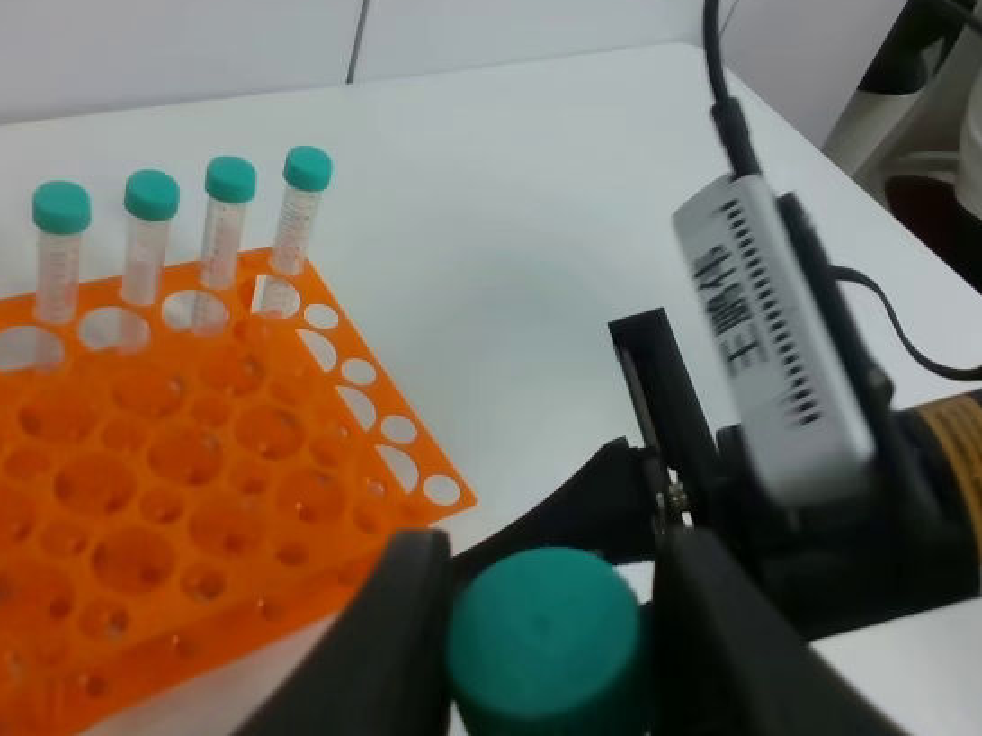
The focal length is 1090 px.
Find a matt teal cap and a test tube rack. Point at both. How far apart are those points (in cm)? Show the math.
Matt teal cap: at (545, 666), depth ≈ 10.5 cm
Test tube rack: at (117, 515), depth ≈ 39.4 cm
Difference in the image plane ≈ 15.1 cm
Depth difference = 39.4 - 10.5 = 28.9 cm
Straight-line distance = √(difference in the image plane² + depth difference²) = √(15.1² + 28.9²) = 32.6 cm
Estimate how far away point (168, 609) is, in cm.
37.6
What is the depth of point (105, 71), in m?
0.573
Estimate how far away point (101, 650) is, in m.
0.357
